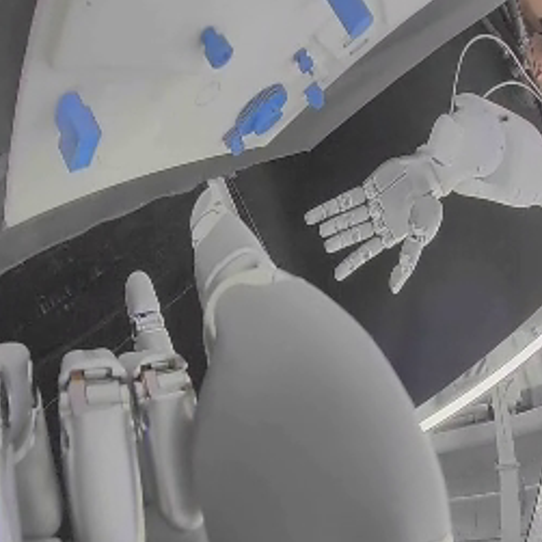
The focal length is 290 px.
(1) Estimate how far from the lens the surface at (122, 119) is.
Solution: That's 16 cm.
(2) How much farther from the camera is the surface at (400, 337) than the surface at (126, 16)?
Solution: 110 cm behind.
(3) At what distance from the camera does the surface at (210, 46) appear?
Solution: The depth is 13 cm.
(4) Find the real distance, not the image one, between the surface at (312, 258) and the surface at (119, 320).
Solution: I get 74 cm.
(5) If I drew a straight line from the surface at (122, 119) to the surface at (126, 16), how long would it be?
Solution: Looks like 8 cm.
